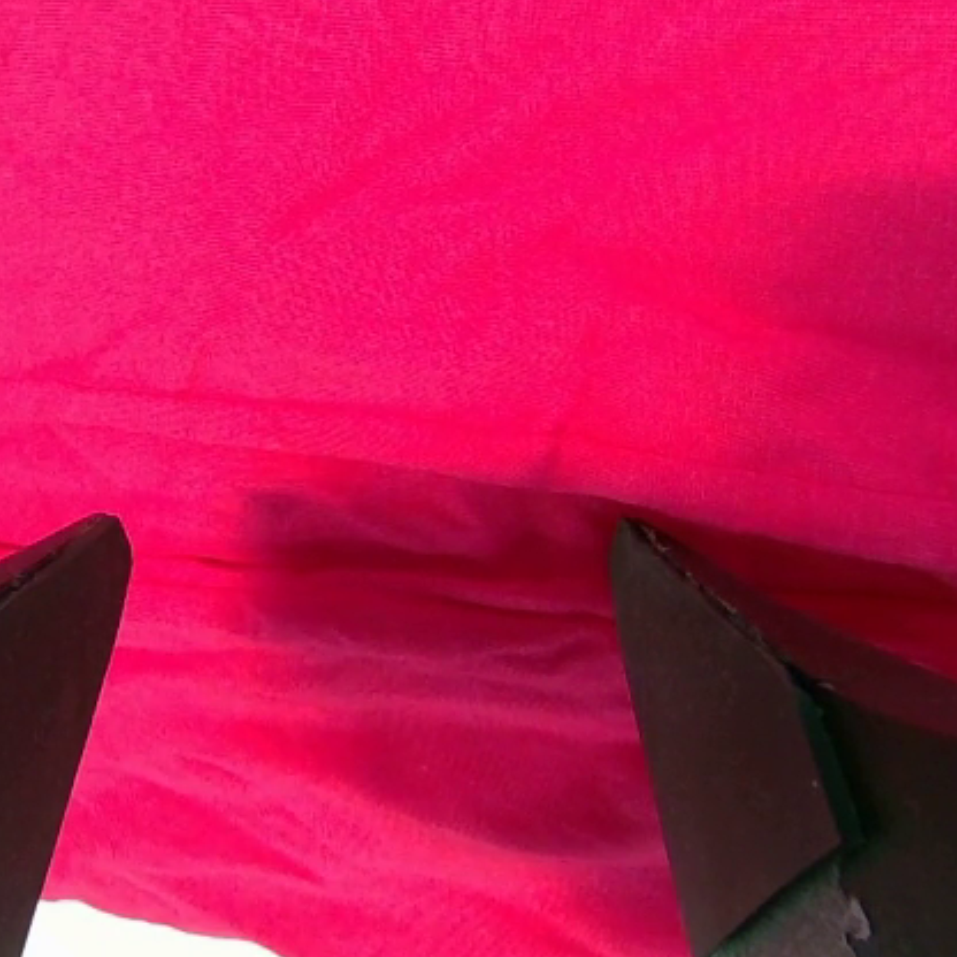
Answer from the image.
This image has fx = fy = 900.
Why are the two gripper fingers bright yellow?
They aren't yellow; the gripper fingers are dark, close to black.
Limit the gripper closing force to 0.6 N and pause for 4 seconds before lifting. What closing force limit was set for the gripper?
0.6 N
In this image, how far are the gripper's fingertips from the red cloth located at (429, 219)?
I'd put it at 2.1 in.
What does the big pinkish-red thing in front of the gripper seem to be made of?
Thin woven fabric
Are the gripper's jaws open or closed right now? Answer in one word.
Open
